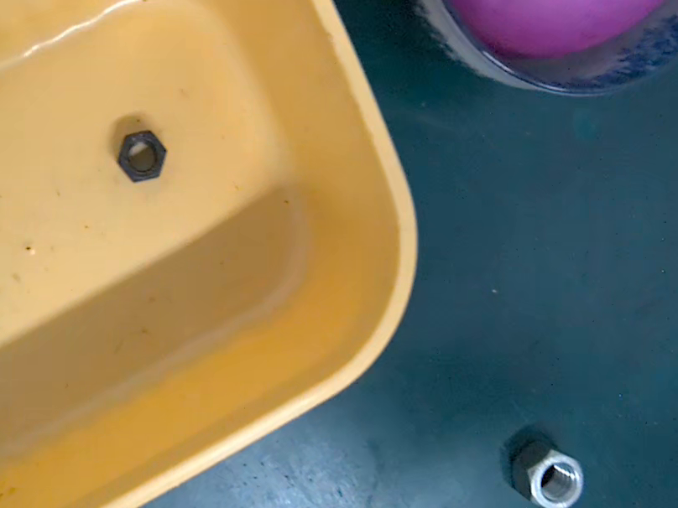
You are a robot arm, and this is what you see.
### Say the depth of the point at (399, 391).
about 0.268 m

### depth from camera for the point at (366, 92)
about 0.180 m

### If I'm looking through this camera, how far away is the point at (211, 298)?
about 0.230 m

